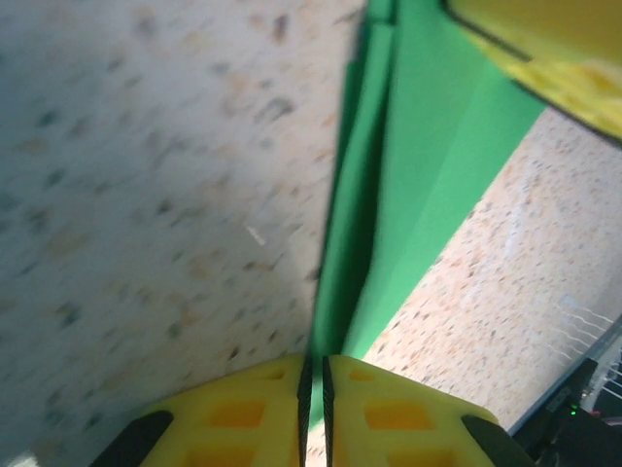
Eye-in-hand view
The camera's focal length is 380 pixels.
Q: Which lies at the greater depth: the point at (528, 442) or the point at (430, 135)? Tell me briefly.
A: The point at (528, 442) is the farther one.
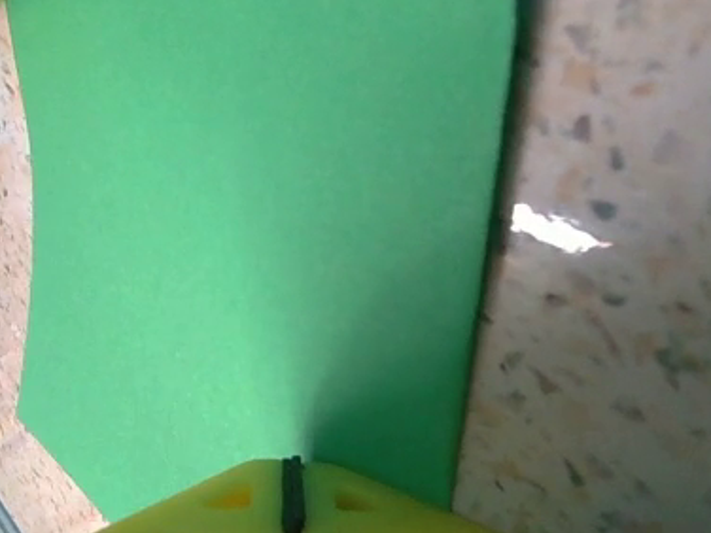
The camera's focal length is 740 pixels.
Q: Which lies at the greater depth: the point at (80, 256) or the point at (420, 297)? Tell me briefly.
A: The point at (80, 256) is the farther one.
